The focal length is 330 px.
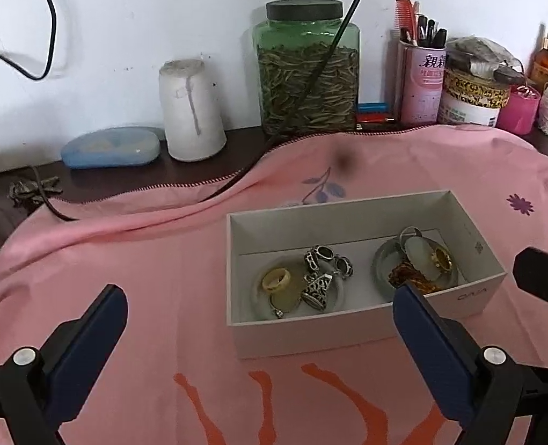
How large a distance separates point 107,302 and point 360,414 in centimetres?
16.1

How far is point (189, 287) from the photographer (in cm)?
24.9

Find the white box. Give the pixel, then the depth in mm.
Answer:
(345, 327), 187 mm

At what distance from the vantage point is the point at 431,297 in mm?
179

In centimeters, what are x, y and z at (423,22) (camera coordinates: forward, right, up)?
(34.3, 20.1, 25.6)

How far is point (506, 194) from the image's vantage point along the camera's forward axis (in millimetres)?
300

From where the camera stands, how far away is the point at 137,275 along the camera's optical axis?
258 mm

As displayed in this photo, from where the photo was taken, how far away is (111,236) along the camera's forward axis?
28.6 centimetres

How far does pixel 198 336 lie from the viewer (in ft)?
0.72

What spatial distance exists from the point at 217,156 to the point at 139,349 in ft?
0.84

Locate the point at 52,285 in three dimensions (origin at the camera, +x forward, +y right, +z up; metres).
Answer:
(0.250, -0.201, -0.063)

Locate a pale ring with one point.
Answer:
[277,279]

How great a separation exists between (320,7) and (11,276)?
0.40 m

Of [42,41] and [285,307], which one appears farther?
[42,41]

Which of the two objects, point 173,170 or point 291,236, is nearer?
point 291,236

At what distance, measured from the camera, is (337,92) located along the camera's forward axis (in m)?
0.34

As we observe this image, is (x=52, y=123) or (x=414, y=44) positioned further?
(x=52, y=123)

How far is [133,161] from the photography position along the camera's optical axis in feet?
1.27

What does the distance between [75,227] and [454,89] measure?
0.47 meters
